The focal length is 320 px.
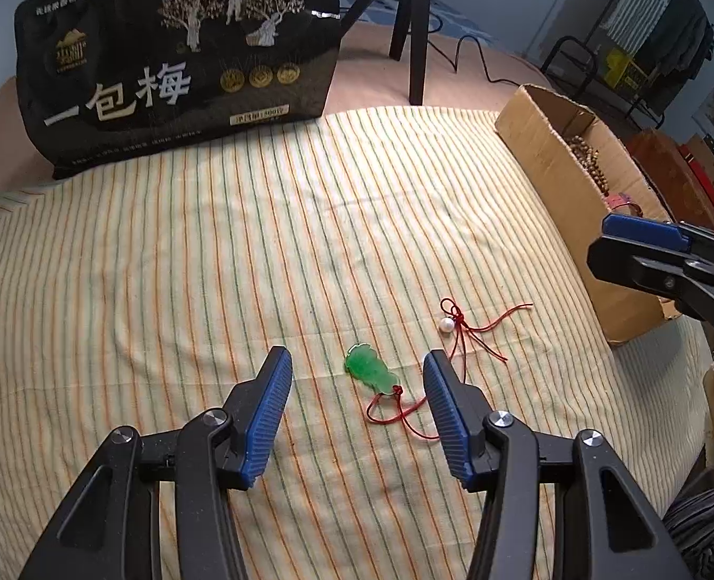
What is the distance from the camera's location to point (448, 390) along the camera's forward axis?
0.301ft

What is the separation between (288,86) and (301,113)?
33 millimetres

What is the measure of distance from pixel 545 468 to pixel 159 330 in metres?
0.168

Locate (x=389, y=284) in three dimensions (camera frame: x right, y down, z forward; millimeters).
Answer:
(18, -3, 184)

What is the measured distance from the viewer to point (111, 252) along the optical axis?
148mm

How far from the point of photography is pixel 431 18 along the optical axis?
1.727ft

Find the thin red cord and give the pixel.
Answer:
(396, 413)

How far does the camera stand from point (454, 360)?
17.1cm

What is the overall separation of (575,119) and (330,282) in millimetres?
369

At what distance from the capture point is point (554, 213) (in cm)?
24.2

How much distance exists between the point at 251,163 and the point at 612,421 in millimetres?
329

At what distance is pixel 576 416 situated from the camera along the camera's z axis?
0.172 metres

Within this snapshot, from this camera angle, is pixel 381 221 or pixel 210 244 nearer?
pixel 210 244

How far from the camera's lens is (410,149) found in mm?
240

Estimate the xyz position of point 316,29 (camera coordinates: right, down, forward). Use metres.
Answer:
(-0.027, -0.176, 0.166)

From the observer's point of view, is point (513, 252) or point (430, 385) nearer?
point (430, 385)

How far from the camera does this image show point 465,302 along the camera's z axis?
18.9 cm

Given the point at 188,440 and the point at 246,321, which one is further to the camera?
the point at 246,321

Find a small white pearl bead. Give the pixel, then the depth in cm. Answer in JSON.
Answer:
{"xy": [444, 327], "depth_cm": 17.7}

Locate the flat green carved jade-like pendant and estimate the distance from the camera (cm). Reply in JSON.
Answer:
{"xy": [370, 370], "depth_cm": 15.9}
